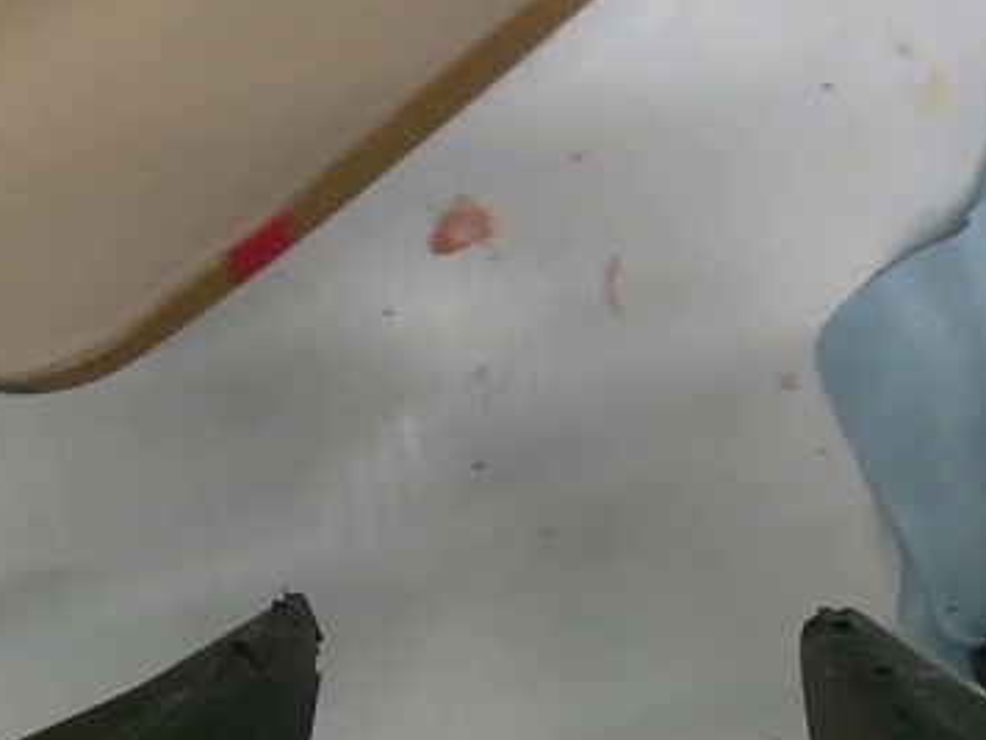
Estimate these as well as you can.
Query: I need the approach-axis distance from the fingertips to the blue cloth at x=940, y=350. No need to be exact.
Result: 118 millimetres
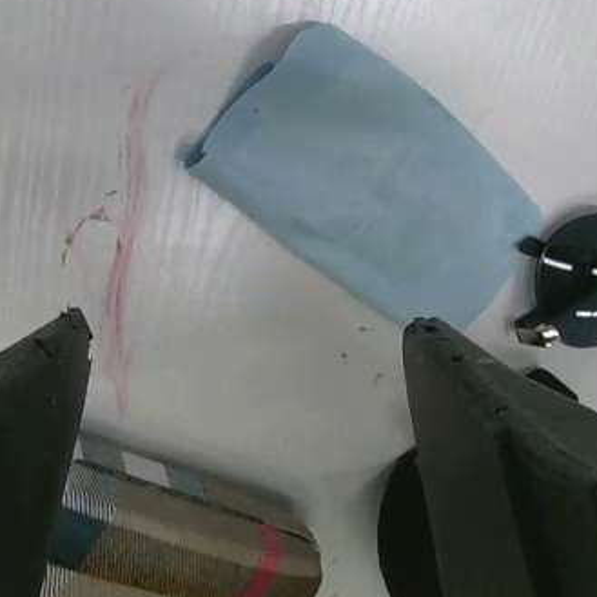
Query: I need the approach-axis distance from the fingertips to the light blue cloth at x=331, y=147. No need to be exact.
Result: 89 millimetres
